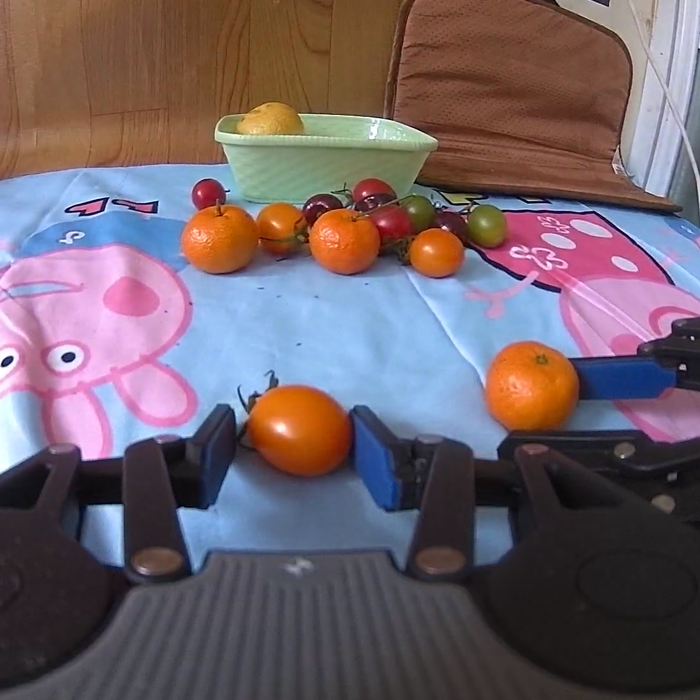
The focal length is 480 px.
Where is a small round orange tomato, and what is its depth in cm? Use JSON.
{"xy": [302, 431], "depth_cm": 14.2}
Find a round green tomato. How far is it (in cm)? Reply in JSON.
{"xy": [487, 225], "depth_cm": 29.7}
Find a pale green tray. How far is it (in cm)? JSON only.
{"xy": [338, 150], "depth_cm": 33.0}
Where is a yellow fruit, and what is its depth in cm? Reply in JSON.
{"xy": [273, 118], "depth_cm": 40.7}
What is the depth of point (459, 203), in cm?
38.6
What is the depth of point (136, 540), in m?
0.06
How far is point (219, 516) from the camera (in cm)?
13.8
